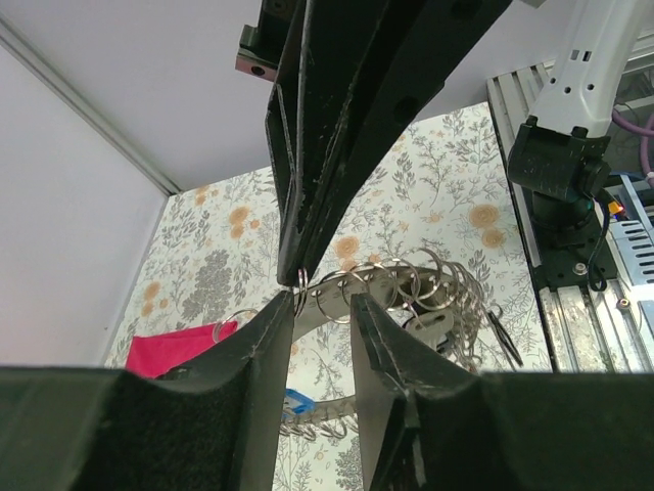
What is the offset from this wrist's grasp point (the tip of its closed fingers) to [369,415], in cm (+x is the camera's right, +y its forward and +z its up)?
(1.3, -5.5, -2.1)

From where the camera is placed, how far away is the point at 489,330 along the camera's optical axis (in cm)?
45.9

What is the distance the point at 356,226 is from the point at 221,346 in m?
0.549

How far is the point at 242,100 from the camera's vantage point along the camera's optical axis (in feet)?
2.496

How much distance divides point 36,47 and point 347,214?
63.1 cm

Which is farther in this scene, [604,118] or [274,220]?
[274,220]

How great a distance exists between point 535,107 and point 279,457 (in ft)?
1.593

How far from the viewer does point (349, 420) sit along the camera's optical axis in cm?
46.9

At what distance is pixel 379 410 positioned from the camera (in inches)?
3.01

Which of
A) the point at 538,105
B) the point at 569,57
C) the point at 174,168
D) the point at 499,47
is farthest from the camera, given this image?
the point at 174,168

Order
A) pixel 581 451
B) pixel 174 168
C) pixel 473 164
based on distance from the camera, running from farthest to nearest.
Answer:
pixel 174 168 > pixel 473 164 > pixel 581 451

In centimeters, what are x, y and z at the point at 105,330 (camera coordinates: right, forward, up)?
(-42.8, 75.4, -15.3)

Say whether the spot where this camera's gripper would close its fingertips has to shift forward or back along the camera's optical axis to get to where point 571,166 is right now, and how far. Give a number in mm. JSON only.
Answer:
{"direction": "forward", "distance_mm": 230}

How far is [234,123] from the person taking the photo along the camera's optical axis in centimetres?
80.6

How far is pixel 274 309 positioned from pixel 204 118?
2.533 feet

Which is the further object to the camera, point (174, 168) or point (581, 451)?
point (174, 168)

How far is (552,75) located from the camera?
1.264ft

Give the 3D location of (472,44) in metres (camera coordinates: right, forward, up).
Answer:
(0.040, 0.109, 0.057)

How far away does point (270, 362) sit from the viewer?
9.6 cm

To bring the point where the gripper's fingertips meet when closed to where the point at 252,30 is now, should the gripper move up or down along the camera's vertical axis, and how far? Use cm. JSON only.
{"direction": "up", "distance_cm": 10.9}

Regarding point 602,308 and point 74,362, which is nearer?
point 602,308

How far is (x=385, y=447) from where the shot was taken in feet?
0.227

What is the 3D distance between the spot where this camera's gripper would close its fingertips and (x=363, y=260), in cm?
44.5

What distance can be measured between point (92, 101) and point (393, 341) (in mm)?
902

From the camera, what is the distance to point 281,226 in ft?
0.543

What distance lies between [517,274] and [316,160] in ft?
1.391

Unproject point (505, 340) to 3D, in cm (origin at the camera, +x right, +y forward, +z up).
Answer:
(19.8, 44.4, -10.0)
